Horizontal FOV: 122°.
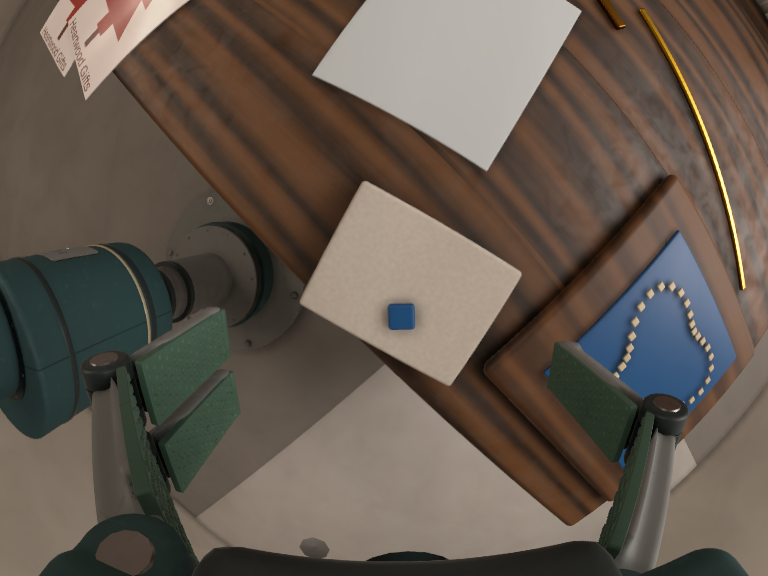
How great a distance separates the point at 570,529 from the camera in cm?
130.1

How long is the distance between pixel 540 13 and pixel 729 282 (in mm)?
422

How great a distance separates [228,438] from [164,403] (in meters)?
1.478

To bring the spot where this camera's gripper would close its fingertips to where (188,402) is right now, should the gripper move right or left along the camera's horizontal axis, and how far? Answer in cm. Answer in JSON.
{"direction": "left", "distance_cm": 9.0}

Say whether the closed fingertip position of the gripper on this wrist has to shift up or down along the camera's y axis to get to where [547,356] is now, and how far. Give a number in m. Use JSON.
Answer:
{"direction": "down", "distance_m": 0.036}

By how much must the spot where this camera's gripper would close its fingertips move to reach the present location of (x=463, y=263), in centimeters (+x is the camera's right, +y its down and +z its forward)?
(7.2, -6.3, 16.4)

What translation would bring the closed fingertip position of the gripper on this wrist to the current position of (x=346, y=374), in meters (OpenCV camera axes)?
(-0.135, 0.262, 1.052)

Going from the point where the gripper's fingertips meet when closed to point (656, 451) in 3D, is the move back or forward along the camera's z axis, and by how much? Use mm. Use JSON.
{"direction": "back", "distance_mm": 89}

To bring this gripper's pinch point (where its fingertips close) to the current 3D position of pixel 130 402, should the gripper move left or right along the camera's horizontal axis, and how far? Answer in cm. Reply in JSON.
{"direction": "left", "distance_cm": 7.1}

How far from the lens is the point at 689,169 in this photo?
0.325m

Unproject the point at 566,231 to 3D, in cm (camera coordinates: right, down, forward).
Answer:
(20.1, -6.2, 35.8)

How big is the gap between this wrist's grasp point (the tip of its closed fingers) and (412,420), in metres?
1.155

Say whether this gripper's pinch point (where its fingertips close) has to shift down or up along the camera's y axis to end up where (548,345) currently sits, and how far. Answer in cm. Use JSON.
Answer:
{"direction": "down", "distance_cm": 2.3}

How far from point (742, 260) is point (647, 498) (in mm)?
535

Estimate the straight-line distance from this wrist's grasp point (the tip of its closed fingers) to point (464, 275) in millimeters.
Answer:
189

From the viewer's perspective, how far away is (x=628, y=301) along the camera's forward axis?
33.8 cm

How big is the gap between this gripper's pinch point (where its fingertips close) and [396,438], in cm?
120.3

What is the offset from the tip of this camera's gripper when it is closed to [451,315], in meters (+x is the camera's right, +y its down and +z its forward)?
(0.062, -0.013, 0.175)

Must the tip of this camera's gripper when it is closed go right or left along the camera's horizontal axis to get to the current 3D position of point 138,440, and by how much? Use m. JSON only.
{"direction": "left", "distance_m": 0.058}

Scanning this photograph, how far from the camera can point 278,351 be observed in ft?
4.035
